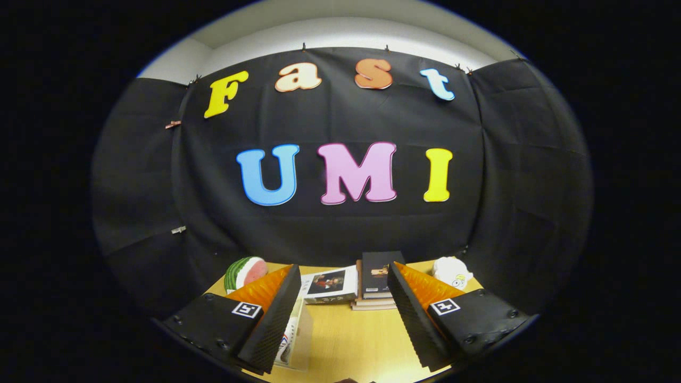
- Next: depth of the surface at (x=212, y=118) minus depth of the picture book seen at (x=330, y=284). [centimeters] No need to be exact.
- 17 centimetres
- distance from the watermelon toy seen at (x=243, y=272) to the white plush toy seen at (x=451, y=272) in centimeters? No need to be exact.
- 81 centimetres
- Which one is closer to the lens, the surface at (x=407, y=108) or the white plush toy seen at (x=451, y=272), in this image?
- The white plush toy seen at (x=451, y=272)
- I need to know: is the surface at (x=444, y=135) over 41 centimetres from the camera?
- Yes
